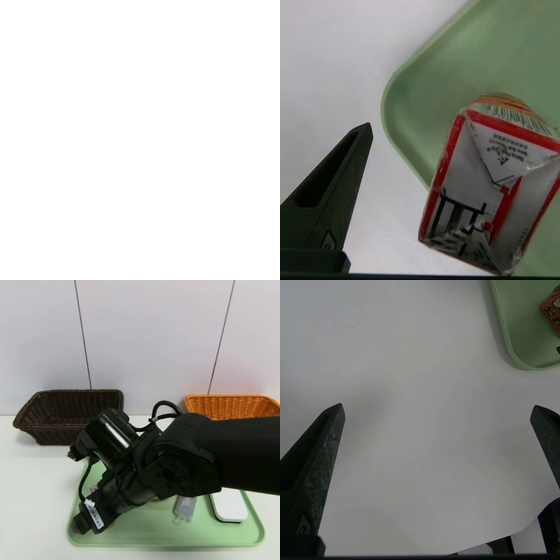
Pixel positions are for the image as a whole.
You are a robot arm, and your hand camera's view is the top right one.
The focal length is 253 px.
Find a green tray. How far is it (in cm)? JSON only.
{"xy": [544, 62], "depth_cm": 14.9}
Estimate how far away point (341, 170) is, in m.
0.087
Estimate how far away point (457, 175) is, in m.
0.074
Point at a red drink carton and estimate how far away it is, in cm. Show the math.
Pixel: (493, 187)
Edges: (441, 155), (545, 210)
Size in pixels = √((545 - 441)² + (210 - 155)²) = 118 px
Real size ≈ 3.3 cm
Depth = focal length × real size / size in pixels = 253 × 3.3 / 118 = 7.1 cm
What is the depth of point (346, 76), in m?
0.177
